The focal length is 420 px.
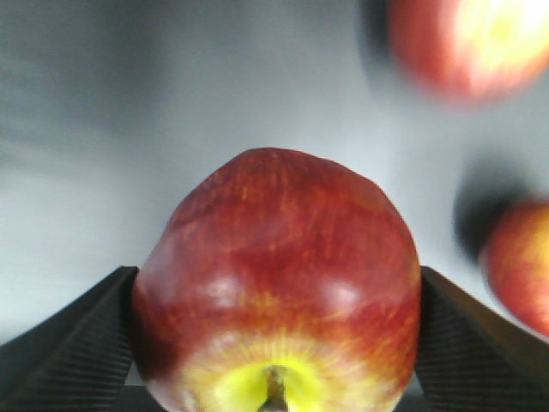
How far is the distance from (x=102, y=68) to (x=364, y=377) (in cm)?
19.7

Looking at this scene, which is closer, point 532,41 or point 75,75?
point 532,41

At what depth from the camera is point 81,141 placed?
0.232 m

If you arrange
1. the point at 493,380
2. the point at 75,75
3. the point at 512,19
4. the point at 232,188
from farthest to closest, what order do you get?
the point at 75,75
the point at 512,19
the point at 232,188
the point at 493,380

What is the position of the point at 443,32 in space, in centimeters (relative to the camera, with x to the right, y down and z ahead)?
(6.6, -6.2, 16.2)

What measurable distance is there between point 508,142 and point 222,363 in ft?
0.885

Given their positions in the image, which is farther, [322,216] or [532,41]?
[532,41]

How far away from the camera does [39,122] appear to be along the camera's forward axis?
22.8cm

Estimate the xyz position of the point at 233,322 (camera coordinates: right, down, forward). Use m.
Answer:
(-0.007, 0.025, 0.084)

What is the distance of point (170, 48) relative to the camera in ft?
0.734

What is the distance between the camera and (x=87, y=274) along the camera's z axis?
30.1 centimetres

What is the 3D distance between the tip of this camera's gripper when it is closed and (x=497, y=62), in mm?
139

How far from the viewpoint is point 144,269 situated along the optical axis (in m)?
0.101

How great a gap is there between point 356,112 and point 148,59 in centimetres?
13.5

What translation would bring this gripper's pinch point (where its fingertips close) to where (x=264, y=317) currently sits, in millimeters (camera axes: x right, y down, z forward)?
(-1, -6, -37)

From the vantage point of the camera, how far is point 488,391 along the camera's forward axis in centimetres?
7.9

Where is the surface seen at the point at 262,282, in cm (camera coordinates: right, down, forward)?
(-0.2, 1.7, 8.4)

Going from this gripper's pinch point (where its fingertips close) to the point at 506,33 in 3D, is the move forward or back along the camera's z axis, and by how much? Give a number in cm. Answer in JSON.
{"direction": "forward", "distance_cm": 3.6}

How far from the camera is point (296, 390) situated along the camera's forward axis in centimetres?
9.3

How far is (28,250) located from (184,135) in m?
0.143

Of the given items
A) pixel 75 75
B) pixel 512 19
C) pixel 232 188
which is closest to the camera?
pixel 232 188

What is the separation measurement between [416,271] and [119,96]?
183 millimetres

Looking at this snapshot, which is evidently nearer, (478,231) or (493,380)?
(493,380)

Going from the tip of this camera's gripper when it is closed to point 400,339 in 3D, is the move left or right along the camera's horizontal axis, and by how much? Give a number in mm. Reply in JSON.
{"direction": "right", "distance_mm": 28}

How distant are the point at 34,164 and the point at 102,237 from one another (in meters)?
0.076

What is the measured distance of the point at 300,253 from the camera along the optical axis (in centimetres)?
8.6

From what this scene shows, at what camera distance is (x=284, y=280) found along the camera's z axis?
84 mm
